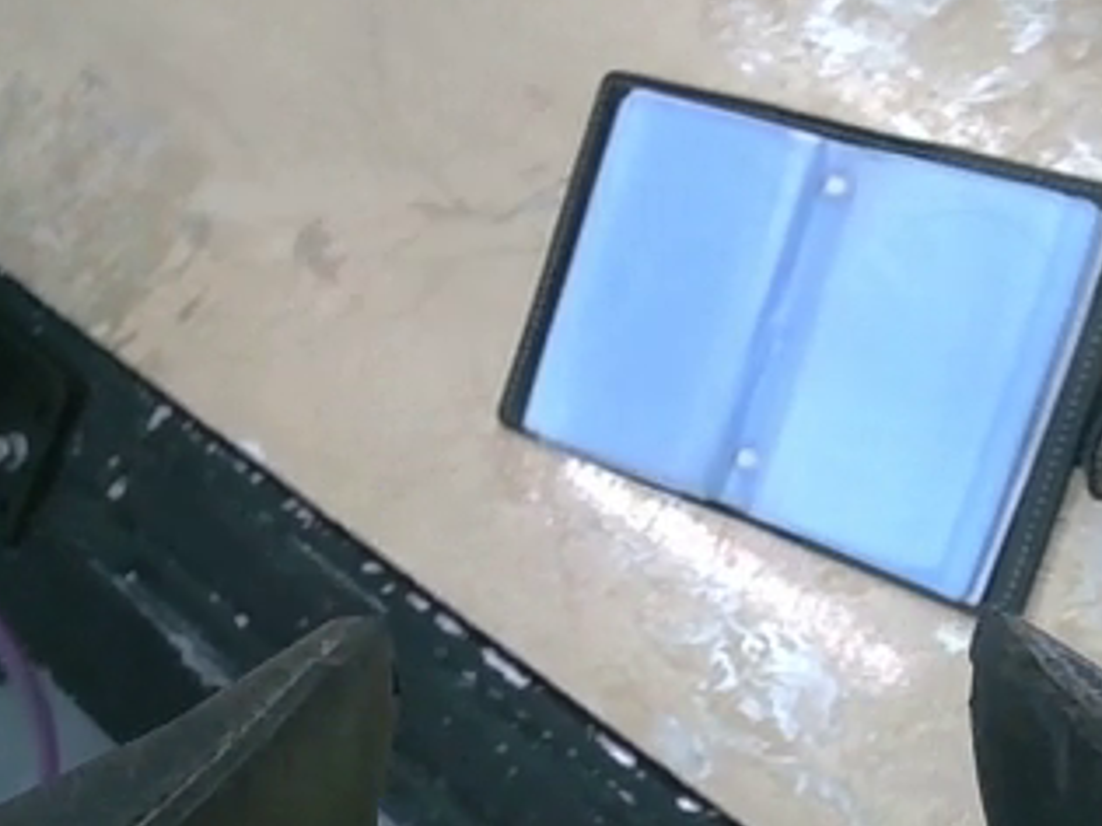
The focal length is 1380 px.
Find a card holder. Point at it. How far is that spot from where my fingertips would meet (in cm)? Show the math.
Where the fingertips would meet: at (672, 649), depth ≈ 14.9 cm
Card holder: at (823, 330), depth ≈ 34.0 cm
Forward = object depth - fingertip depth = 34.0 - 14.9 = 19.1 cm
Right of the fingertips ≈ 3.5 cm
Down from the fingertips ≈ -5.6 cm
Straight-line distance = √(forward² + right² + down²) = √(19.1² + 3.5² + (-5.6)²) = 20.2 cm
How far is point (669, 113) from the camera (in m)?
0.366
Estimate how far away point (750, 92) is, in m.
0.360
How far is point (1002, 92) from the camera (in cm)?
32.6
